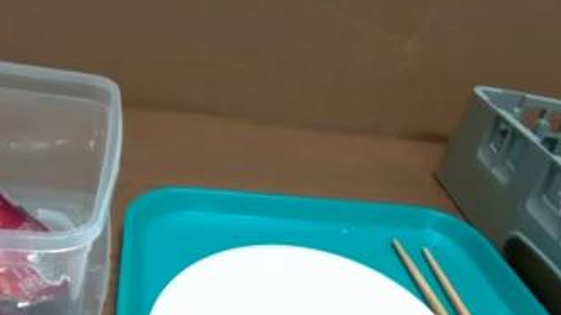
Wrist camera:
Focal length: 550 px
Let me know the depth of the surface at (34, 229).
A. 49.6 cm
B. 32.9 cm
B
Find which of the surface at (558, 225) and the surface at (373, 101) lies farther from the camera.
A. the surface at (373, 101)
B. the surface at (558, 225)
A
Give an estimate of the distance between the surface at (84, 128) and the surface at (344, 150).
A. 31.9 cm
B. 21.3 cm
A
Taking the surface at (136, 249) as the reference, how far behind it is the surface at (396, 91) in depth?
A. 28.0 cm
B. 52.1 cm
A
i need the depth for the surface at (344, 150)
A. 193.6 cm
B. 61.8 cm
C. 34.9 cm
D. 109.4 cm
B
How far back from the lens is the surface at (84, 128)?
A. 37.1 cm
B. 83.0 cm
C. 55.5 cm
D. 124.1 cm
A
